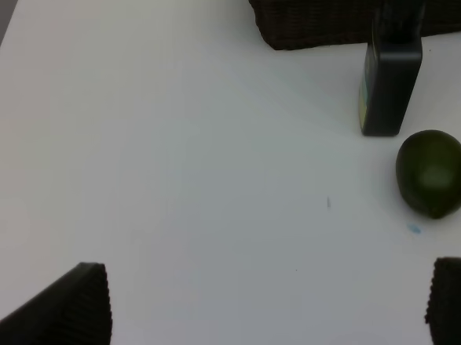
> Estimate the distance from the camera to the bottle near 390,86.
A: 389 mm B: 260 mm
A: 389 mm
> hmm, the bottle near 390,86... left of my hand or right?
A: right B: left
A: right
